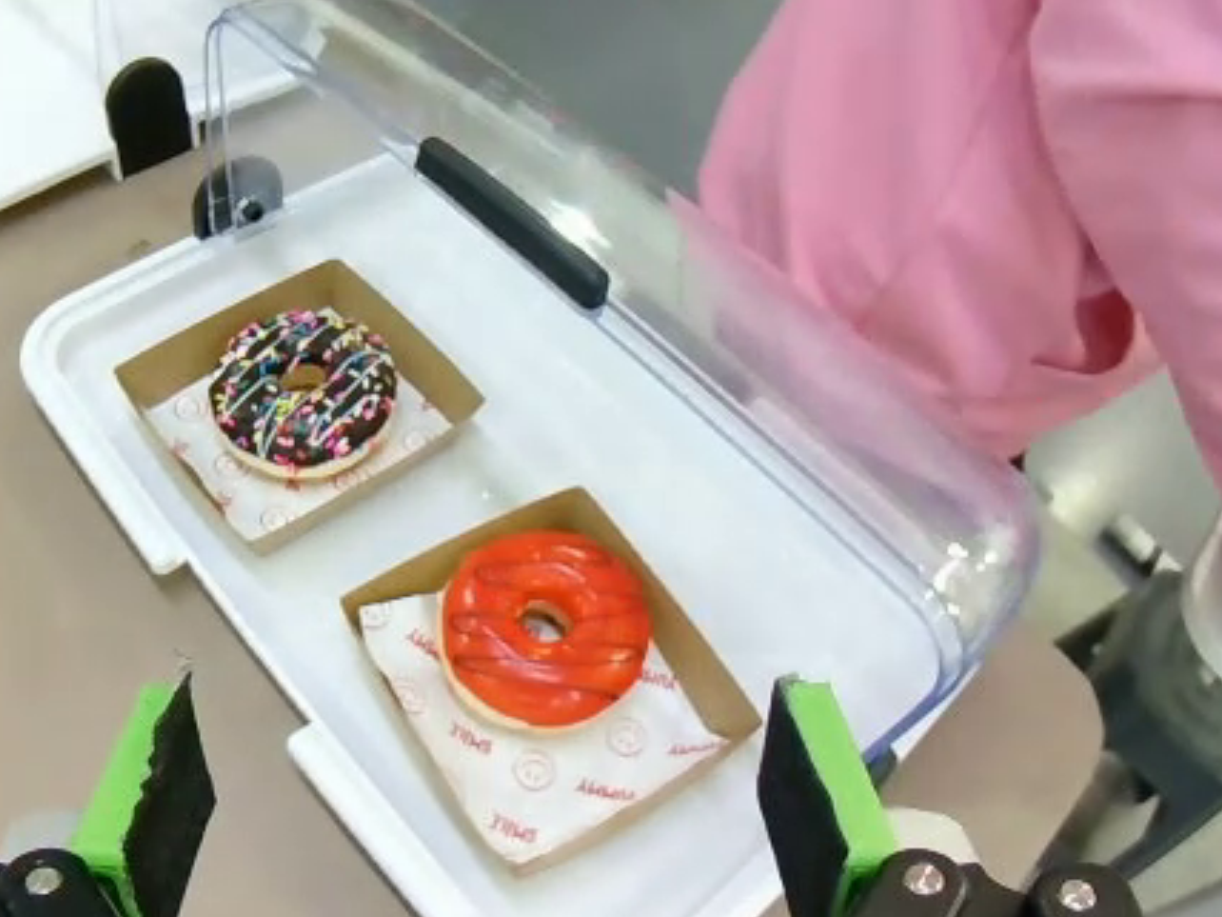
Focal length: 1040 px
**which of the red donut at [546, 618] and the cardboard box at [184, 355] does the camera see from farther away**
The cardboard box.

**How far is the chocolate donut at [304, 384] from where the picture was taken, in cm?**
Roughly 50.4 centimetres.

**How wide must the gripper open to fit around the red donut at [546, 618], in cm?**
Roughly 8.9 centimetres.

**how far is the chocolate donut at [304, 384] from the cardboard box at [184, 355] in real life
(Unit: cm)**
Roughly 7.1 centimetres.

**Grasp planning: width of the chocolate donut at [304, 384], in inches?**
Roughly 3.6 inches.

